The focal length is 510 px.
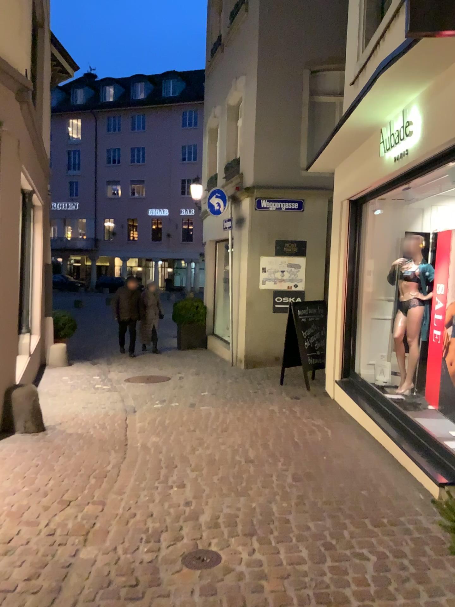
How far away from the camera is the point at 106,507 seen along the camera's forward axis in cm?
319

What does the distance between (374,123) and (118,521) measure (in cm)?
368

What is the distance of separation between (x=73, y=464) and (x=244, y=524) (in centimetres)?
162

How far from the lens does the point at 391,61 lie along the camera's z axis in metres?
3.11

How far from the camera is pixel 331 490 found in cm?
346

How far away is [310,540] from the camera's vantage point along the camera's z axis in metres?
2.75

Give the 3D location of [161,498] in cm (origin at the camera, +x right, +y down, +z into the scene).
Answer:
(-43, 134, 336)

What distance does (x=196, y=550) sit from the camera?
8.75 ft

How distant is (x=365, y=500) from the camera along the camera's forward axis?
3.29 metres

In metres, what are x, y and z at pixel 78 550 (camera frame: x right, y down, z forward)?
(-0.78, 1.33, 2.65)

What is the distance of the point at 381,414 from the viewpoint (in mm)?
4992

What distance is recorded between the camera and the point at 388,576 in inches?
95.0

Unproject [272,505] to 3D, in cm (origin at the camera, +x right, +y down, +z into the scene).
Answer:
(29, 133, 323)

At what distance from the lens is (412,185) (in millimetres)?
4719
